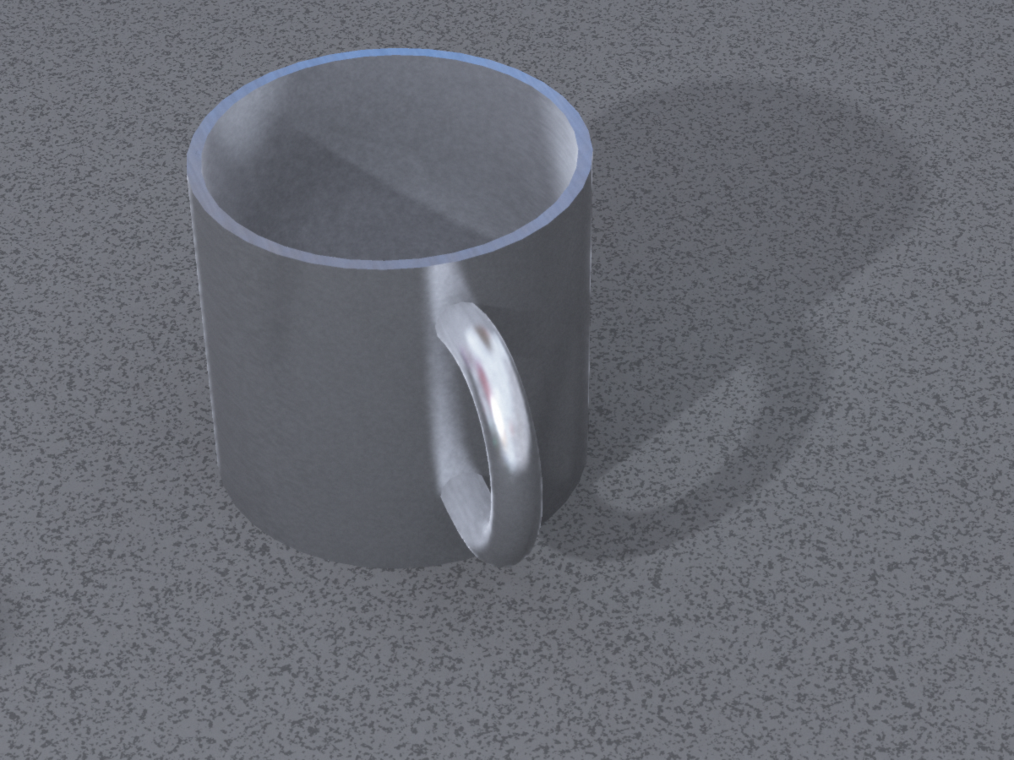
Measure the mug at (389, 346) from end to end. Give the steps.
Actual size ≈ 11.4 cm
Opposite edges: (389, 48), (389, 567)
Apparent size = 567 − 48 = 519 px
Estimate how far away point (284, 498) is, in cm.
51.9
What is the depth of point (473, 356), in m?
0.47
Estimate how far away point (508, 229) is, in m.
0.56
